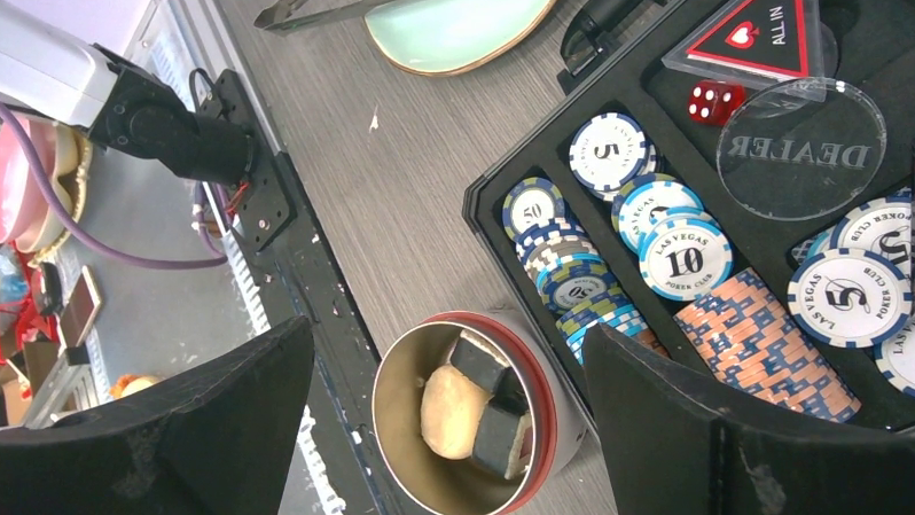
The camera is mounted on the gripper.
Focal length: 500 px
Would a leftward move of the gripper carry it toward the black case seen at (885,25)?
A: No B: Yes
A
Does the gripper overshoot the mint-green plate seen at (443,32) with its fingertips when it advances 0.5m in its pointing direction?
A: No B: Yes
B
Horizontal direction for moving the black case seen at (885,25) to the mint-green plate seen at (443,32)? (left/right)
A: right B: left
B
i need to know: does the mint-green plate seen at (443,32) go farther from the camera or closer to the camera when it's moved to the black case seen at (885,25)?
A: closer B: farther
A
